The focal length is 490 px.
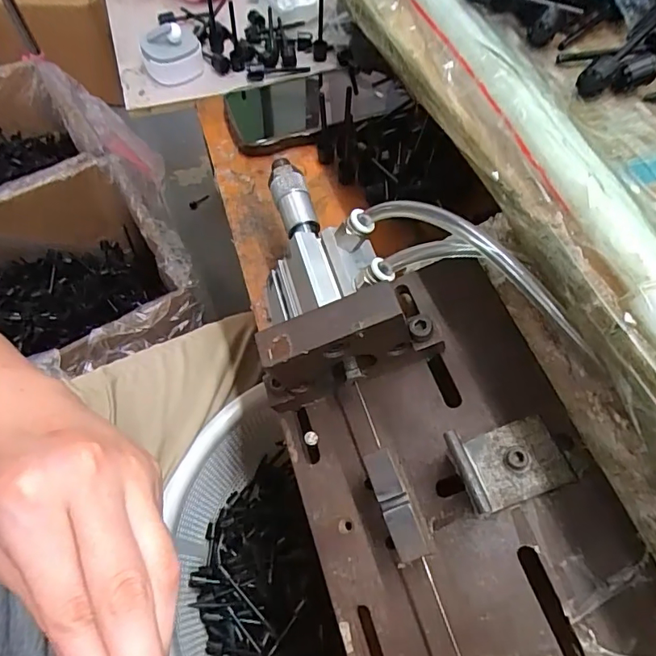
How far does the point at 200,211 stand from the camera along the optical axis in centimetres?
131.9

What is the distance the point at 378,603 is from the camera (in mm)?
242

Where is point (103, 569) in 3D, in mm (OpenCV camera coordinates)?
(-74, 80, 161)

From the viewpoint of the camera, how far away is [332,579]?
0.25 m

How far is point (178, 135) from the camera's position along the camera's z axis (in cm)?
124.9

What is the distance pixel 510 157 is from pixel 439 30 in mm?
95

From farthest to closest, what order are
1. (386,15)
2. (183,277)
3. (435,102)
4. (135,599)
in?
(183,277) > (386,15) > (435,102) > (135,599)

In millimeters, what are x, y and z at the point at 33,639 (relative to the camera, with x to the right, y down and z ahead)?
(-192, 202, 318)

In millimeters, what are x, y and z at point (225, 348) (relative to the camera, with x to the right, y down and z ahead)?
(-108, 22, 510)

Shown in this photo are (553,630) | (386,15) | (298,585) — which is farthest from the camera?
(298,585)

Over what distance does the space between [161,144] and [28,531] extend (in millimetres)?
1323

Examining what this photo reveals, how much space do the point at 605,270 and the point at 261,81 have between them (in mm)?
387

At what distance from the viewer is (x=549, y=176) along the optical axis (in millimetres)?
208

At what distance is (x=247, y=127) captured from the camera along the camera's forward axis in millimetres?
528

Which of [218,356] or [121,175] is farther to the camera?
[121,175]

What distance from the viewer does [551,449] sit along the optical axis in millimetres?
244

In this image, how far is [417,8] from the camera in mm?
271

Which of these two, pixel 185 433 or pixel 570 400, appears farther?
pixel 185 433

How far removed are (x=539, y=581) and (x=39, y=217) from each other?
2.737ft

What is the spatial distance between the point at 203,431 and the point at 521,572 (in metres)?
0.33

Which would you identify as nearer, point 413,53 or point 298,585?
point 413,53

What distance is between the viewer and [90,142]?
2.583 ft

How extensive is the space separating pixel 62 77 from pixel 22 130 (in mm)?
147
